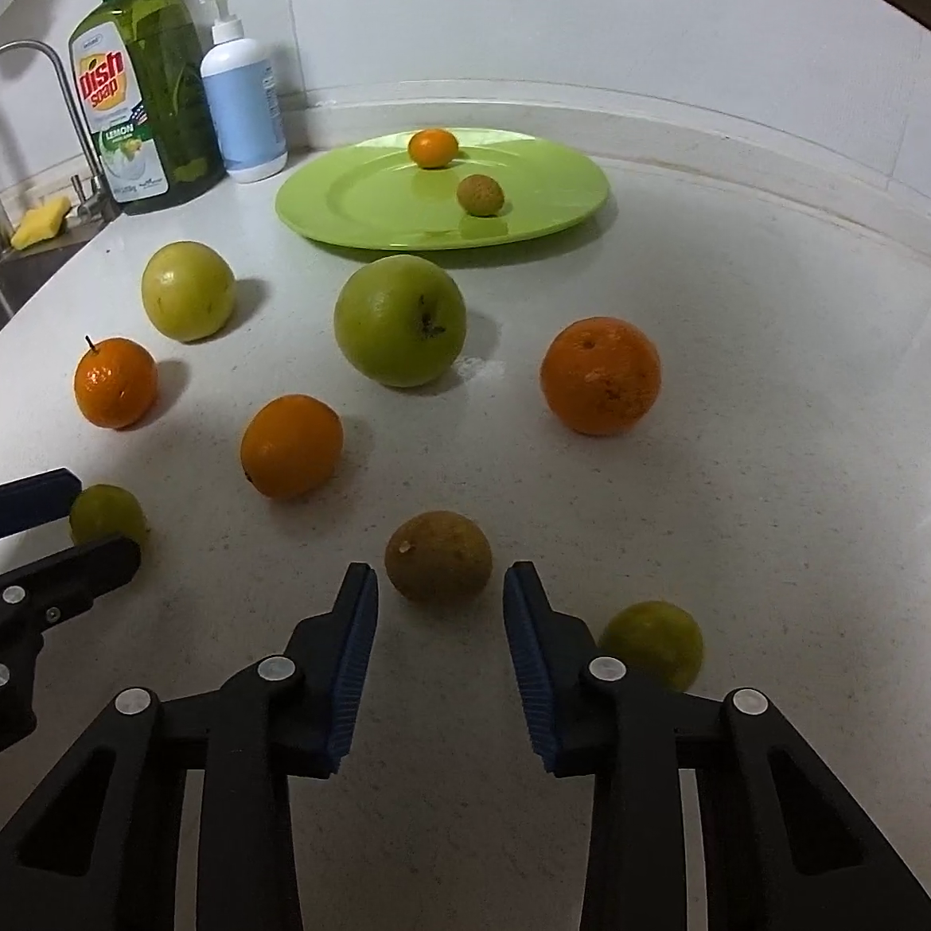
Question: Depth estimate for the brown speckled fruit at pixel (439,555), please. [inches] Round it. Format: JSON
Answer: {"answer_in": 5}

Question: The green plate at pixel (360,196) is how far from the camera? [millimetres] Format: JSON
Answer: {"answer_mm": 306}

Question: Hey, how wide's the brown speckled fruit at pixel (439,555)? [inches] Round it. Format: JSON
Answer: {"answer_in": 1}

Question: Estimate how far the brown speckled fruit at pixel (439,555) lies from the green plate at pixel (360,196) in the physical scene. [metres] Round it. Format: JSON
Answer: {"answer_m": 0.28}

